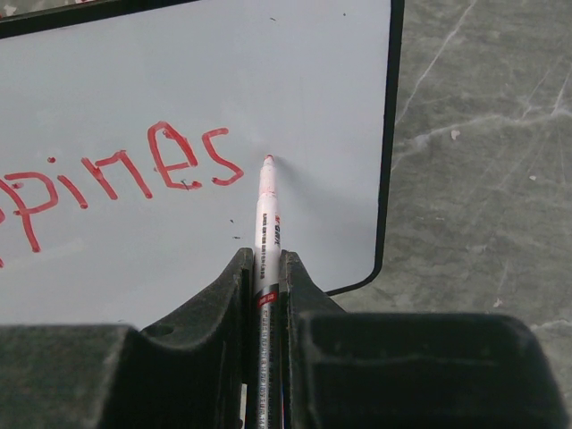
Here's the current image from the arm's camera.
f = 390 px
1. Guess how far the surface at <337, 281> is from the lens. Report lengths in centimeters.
~28.1 cm.
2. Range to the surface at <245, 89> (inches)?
~6.5 in.
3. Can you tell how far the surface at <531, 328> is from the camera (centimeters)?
~30.3 cm.
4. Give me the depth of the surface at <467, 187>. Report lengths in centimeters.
~33.2 cm.
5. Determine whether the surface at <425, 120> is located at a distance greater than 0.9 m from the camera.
No.
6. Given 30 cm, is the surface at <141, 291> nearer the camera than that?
Yes.
